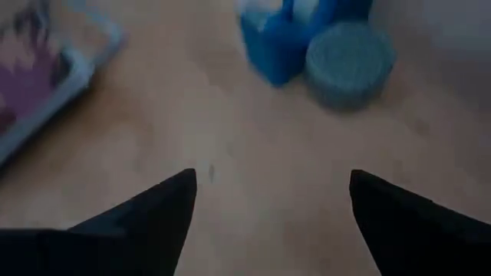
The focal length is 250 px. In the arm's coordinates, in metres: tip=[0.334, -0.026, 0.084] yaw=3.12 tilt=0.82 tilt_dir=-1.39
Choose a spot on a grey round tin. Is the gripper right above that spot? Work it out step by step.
Grey round tin: at (349, 62)
Spot straight below the gripper: (285, 211)
Offset right in the image: about 0.057 m
Offset up in the image: about 0.101 m
Image right, in the arm's axes = (cos(yaw), sin(yaw)) = (cos(3.12), sin(3.12)) = (-1.000, 0.022)
Image up, in the arm's axes = (-sin(yaw), cos(yaw)) = (-0.022, -1.000)
Move = offset right * image right + offset up * image up = 0.057 * (-1.000, 0.022) + 0.101 * (-0.022, -1.000) = (-0.059, -0.100) m
New position = tip + move = (0.334, -0.026) + (-0.059, -0.100) = (0.275, -0.126) m
Distance to move = sqrt((-0.059)^2 + (-0.100)^2) = 0.116 m
Lined up (within 0.02 m)? 0.116 >= 0.02, so no
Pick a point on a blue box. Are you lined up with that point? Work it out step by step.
Blue box: at (278, 40)
Spot straight below the gripper: (285, 211)
Offset right in the image: about 0.006 m, after correcting for the viewing angle (in raw pixels, the point is left of the landing spot)
Offset up in the image: about 0.118 m
Image right, in the arm's axes = (cos(yaw), sin(yaw)) = (cos(3.12), sin(3.12)) = (-1.000, 0.022)
Image up, in the arm's axes = (-sin(yaw), cos(yaw)) = (-0.022, -1.000)
Move = offset right * image right + offset up * image up = 0.006 * (-1.000, 0.022) + 0.118 * (-0.022, -1.000) = (-0.009, -0.118) m
New position = tip + move = (0.334, -0.026) + (-0.009, -0.118) = (0.325, -0.144) m
Distance to move = sqrt((-0.009)^2 + (-0.118)^2) = 0.118 m
Lined up (within 0.02 m)? 0.118 >= 0.02, so no
